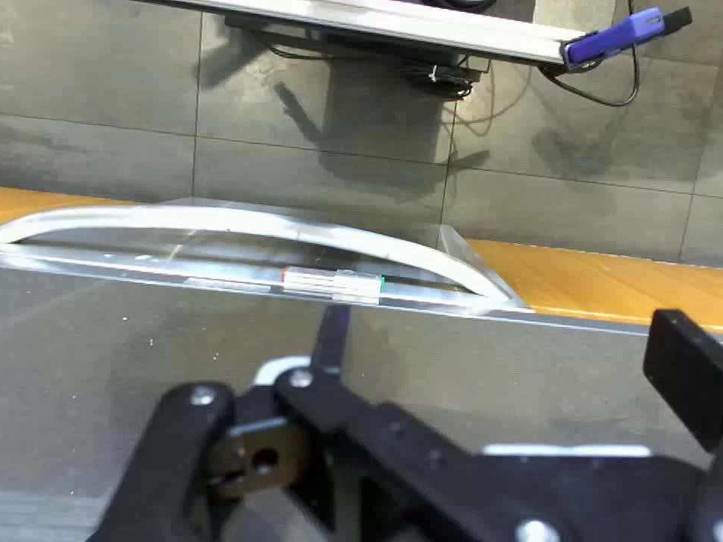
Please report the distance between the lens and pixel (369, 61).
approx. 121.3cm

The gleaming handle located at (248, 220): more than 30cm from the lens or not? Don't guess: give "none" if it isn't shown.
yes

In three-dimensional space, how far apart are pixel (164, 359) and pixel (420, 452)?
approx. 49.1cm

